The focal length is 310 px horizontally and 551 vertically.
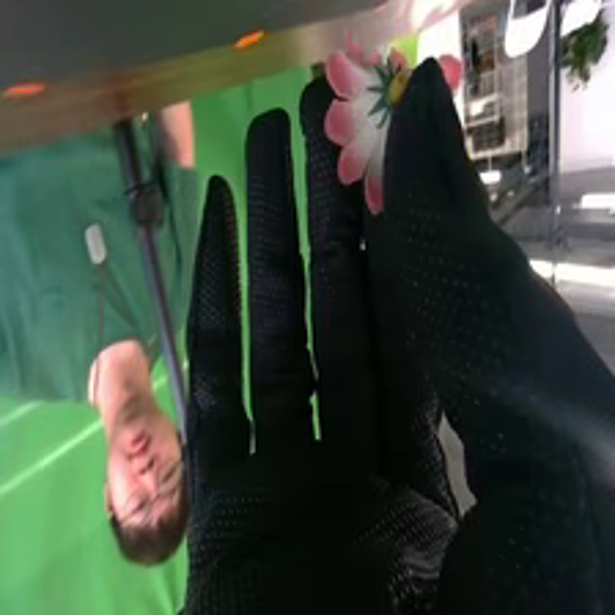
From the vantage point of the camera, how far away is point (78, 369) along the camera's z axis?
64.2 centimetres

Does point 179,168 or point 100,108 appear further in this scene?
point 179,168

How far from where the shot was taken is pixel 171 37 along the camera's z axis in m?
0.213

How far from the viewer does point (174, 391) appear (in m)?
0.387

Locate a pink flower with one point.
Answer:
(361,138)

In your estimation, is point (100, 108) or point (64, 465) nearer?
point (100, 108)

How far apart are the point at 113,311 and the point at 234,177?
645 mm

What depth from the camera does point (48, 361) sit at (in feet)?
2.006

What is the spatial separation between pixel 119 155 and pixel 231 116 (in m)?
0.937

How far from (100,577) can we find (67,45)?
1.344 m

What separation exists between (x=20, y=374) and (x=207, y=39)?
0.633 meters

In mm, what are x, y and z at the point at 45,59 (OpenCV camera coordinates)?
(-149, -78, 173)

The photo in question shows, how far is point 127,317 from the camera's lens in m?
0.685

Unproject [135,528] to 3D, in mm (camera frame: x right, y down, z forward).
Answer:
(-380, 273, 670)

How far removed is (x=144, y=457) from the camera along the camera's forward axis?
669 millimetres

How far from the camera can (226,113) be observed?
119.6 centimetres

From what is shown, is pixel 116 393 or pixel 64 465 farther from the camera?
pixel 64 465

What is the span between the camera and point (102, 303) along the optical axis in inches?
25.55
